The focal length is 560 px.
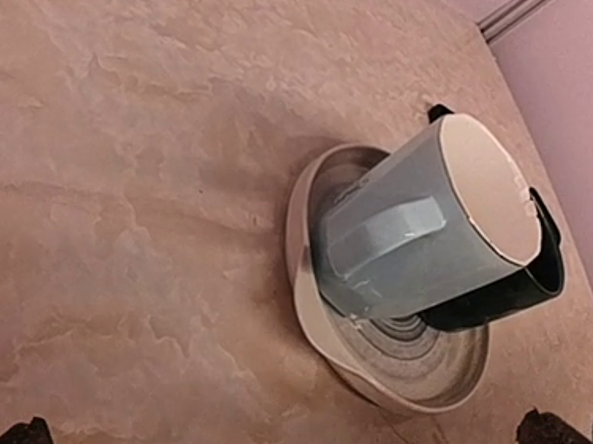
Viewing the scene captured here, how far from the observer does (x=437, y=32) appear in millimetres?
678

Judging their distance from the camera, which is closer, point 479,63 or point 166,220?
point 166,220

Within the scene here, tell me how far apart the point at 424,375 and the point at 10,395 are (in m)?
0.249

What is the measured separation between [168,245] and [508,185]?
0.177 m

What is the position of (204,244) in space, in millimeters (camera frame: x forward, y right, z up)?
(287, -47, -12)

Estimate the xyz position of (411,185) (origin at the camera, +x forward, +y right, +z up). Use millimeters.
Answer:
(246, 52, 16)

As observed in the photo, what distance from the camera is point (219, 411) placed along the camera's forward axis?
0.250 meters

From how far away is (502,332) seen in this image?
45.4cm

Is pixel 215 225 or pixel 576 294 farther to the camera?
pixel 576 294

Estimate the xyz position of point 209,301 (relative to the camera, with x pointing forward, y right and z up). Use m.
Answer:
(0.274, -0.043, -0.040)

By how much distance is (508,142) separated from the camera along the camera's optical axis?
2.210 feet

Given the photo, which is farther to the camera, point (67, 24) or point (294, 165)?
point (294, 165)

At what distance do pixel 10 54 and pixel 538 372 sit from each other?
48.8 cm

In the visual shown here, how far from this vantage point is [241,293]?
0.289 m

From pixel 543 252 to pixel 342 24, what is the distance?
28.0 centimetres

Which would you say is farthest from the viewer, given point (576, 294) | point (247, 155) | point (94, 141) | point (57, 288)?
point (576, 294)

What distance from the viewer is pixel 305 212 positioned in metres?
0.309

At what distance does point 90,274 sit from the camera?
0.237 meters

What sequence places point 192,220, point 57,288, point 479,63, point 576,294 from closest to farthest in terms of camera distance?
point 57,288 → point 192,220 → point 576,294 → point 479,63

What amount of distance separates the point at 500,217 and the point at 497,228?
0.011 meters

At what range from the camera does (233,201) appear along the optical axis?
12.35 inches

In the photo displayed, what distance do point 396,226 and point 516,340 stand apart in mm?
313

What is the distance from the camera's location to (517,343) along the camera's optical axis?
0.467m
